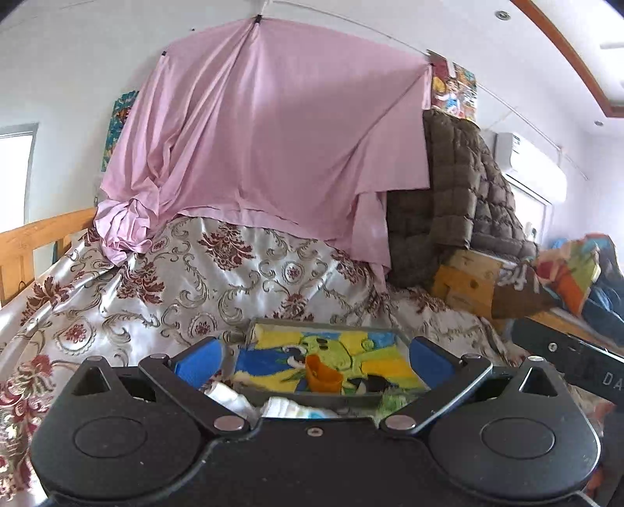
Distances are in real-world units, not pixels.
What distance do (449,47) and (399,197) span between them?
1242 millimetres

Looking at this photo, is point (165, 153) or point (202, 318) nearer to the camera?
point (202, 318)

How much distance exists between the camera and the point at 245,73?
984 millimetres

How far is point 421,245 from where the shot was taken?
0.910 metres

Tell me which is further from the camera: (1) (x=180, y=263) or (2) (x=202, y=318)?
(1) (x=180, y=263)

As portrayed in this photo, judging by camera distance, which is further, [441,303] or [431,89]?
[431,89]

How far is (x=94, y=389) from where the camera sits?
0.070 meters

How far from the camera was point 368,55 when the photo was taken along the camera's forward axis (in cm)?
112.7

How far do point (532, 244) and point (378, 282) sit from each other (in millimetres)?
616

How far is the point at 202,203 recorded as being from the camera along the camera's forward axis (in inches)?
38.48

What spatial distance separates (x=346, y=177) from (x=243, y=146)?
432mm

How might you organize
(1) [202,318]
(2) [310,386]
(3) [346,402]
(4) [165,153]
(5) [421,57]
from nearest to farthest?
(3) [346,402] → (2) [310,386] → (1) [202,318] → (4) [165,153] → (5) [421,57]

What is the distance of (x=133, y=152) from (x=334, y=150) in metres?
0.836

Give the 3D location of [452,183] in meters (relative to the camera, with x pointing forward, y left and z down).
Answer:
(0.829, -0.435, -0.275)

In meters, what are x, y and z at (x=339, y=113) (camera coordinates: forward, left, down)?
(1.137, -0.103, -0.678)

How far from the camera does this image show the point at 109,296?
450mm

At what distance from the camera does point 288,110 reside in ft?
3.566

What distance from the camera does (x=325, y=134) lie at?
3.731ft

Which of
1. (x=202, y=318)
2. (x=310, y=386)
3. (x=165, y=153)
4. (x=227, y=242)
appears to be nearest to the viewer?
(x=310, y=386)

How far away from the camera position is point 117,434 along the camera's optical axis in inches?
1.84

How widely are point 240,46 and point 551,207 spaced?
2.454 meters

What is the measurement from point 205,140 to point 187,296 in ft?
2.297

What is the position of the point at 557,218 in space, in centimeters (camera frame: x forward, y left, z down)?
(183.0, -206.2, -44.0)
